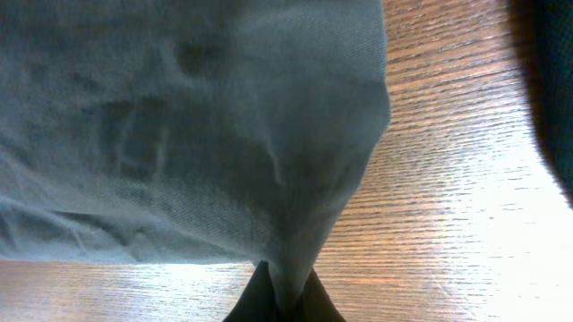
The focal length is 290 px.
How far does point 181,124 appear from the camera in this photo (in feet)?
0.384

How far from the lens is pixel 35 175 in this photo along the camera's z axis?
0.478 feet

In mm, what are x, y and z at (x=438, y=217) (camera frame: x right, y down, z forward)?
(55, 21, 102)

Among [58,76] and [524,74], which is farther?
[58,76]

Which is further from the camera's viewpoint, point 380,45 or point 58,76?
point 58,76

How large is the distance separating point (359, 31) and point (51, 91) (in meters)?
0.132

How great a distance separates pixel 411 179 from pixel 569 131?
1.67 inches

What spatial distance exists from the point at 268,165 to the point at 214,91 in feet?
0.112

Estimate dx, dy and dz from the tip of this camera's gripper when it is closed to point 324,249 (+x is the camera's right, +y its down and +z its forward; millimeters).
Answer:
(17, 3, 28)

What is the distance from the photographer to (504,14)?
0.075 metres

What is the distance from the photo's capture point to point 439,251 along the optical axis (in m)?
0.108

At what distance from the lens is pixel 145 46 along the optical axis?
105 millimetres

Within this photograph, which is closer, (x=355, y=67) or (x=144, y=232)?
(x=355, y=67)

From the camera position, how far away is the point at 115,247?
0.158 m

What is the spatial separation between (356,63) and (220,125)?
0.181 feet

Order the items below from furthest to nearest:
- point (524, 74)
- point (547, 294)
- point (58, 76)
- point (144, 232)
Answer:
point (144, 232) → point (58, 76) → point (547, 294) → point (524, 74)

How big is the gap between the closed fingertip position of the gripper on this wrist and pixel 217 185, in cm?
4.4

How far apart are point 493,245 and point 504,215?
0.042 ft

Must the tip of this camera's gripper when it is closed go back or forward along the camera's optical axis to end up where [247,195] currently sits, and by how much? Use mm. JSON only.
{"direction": "forward", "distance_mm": 21}

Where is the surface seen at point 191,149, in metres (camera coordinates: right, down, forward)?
(-0.038, -0.004, 0.119)

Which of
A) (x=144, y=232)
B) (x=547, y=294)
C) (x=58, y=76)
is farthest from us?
(x=144, y=232)

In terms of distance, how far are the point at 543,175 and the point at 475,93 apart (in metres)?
0.033

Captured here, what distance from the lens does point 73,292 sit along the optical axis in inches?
7.98

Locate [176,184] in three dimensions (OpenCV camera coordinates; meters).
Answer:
(-0.046, 0.011, 0.125)

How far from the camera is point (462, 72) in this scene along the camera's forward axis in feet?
0.273

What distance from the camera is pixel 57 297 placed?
0.696 feet

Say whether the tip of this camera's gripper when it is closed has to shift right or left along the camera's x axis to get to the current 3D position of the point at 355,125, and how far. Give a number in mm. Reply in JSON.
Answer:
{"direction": "right", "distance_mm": 24}
